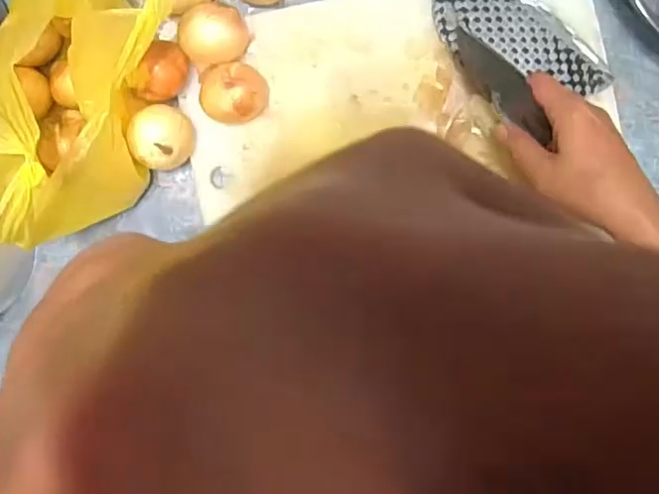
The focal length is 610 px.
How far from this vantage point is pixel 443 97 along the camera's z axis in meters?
0.454

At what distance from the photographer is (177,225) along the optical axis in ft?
1.625

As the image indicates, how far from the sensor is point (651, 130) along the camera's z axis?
0.472 m

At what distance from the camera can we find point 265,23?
460 millimetres

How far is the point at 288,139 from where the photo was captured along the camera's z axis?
1.521ft

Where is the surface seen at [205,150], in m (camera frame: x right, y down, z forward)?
(-0.098, -0.077, 0.474)

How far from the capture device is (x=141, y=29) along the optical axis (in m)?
0.353

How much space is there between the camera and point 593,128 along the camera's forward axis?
346 mm

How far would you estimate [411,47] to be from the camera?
18.09 inches

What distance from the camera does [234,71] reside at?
42.5 cm
